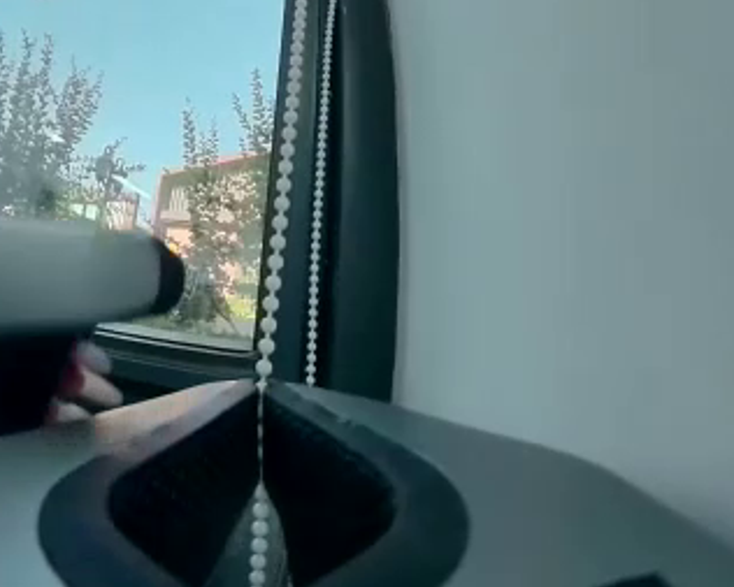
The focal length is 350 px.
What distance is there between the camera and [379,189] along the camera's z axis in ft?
0.668

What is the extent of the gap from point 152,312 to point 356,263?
0.135 metres

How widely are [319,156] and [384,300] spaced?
0.372 feet

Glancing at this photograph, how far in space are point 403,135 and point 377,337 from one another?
0.393 ft

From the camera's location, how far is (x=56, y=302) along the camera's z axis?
5.8 cm

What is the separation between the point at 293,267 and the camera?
0.761 feet

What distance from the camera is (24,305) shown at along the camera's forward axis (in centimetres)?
5.3

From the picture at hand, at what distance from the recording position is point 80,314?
62 mm

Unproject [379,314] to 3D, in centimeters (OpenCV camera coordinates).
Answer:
(0.7, 1.2, 20.1)

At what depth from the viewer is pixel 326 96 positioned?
23.7 centimetres

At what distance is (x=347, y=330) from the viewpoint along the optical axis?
0.649 feet

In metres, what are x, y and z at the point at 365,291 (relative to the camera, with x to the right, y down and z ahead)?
(0.000, -0.001, 0.199)

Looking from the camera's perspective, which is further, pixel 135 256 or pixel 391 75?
pixel 391 75

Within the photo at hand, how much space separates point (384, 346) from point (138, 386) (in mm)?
172

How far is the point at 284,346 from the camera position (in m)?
0.229
